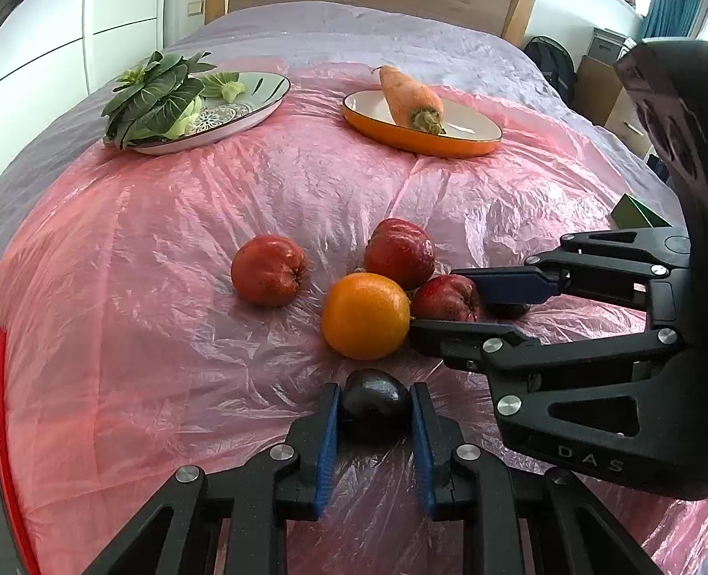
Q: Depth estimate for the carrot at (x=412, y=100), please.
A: About 244 millimeters.
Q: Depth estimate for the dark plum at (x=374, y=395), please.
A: About 102 millimeters.
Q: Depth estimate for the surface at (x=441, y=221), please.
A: About 175 millimeters.
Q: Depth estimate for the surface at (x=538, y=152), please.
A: About 290 millimeters.
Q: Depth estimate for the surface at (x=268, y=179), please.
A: About 186 millimeters.
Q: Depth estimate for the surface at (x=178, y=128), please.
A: About 238 millimeters.
